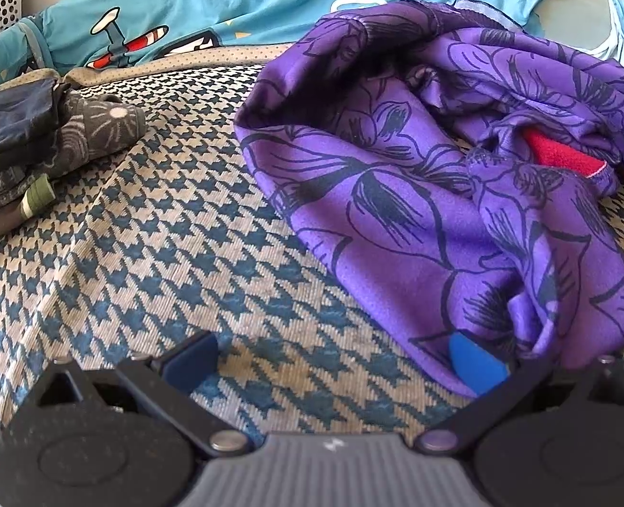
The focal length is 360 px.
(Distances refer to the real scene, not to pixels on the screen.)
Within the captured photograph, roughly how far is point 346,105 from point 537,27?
13.24 inches

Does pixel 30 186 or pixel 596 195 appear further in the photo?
pixel 30 186

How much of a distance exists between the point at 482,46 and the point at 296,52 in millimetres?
132

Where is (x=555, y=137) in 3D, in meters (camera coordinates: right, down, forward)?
(0.153, -0.074, 0.179)

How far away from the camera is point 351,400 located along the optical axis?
0.133 meters

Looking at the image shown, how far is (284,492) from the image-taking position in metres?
0.048

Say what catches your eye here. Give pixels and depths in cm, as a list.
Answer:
- crumpled purple garment (421, 190): 17.7 cm
- houndstooth bedspread (158, 257): 19.1 cm

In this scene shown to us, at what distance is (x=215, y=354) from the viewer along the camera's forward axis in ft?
0.455

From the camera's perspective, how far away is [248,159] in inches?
8.01

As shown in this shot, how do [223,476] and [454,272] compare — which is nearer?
[223,476]

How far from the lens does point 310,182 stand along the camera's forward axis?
20.4 cm

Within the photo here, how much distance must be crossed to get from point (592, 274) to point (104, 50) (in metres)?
0.656

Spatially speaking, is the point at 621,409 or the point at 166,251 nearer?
the point at 621,409

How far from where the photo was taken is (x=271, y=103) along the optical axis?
0.218 m

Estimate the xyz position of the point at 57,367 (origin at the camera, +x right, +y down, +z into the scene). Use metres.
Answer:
(-0.071, 0.031, 0.076)

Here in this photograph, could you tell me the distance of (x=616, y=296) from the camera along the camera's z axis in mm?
121

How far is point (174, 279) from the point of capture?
0.593ft

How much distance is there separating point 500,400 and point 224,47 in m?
0.481
